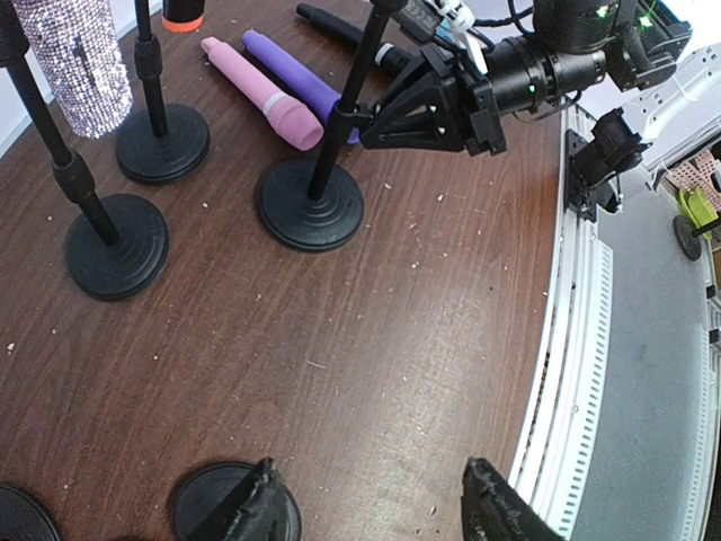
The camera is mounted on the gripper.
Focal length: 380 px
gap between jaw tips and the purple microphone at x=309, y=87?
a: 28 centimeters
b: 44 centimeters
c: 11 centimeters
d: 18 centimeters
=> b
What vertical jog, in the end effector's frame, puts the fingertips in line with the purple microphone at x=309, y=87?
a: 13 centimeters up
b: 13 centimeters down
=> a
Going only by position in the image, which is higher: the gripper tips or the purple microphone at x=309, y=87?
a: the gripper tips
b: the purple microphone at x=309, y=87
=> b
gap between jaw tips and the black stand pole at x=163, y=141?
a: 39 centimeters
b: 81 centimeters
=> a
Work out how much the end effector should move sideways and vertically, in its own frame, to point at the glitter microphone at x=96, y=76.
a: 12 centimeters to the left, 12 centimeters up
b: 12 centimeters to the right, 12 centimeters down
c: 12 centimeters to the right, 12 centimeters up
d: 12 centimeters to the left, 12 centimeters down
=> a
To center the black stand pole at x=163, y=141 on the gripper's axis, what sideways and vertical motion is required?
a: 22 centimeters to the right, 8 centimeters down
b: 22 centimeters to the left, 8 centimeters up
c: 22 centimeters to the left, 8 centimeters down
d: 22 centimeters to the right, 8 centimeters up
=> b
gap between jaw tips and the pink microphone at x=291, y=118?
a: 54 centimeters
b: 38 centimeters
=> b
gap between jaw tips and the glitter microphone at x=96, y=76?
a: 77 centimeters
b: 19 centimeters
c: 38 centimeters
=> b
